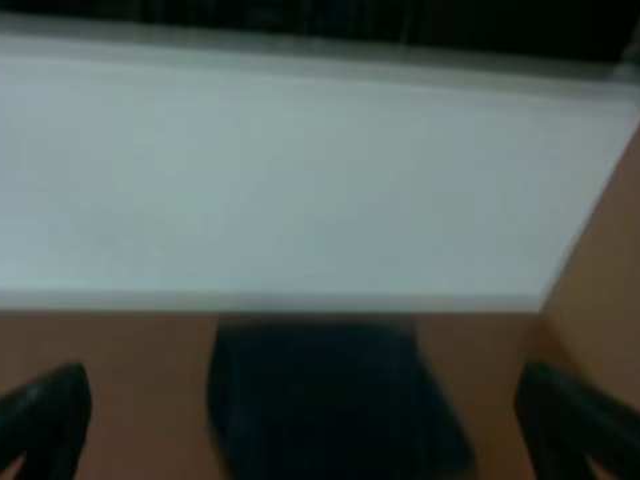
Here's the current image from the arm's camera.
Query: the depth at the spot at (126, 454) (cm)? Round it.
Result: roughly 47 cm
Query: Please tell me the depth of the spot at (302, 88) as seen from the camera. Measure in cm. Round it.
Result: roughly 52 cm
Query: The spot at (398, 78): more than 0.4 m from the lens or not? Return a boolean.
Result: true
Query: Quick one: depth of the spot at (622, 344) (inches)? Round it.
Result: roughly 24 in
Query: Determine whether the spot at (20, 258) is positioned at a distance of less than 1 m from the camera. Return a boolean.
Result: true
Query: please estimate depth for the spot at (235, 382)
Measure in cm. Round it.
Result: roughly 52 cm
